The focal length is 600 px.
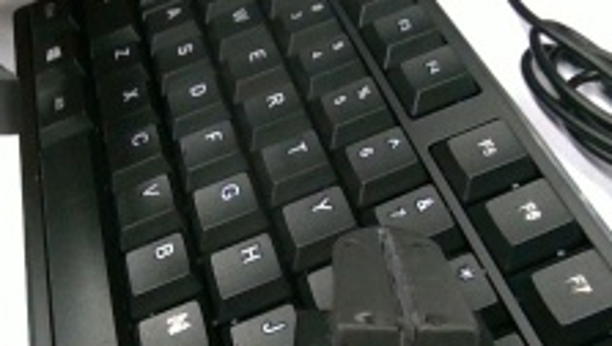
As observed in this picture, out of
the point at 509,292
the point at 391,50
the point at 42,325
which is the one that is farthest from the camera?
the point at 391,50

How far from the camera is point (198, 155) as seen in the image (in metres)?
0.154

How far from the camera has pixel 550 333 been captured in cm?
10.9

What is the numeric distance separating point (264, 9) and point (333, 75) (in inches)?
1.65

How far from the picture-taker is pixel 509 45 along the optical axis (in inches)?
7.22

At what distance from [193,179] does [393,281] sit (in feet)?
0.257

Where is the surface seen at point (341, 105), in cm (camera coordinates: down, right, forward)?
(-1.7, 0.9, 15.3)

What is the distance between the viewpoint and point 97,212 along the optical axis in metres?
0.151

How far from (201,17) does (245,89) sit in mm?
41

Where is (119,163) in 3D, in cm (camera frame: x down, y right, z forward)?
(-0.2, -4.9, 16.0)

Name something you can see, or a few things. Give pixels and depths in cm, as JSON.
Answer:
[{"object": "keyboard", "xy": [525, 215], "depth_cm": 12.2}]

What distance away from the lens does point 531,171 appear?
0.430 feet

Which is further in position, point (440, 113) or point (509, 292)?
point (440, 113)

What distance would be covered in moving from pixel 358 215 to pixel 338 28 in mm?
62

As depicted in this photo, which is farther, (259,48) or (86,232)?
(259,48)

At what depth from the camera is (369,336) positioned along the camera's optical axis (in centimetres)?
7.3

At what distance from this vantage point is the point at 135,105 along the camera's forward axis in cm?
17.2

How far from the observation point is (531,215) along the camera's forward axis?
0.122 m
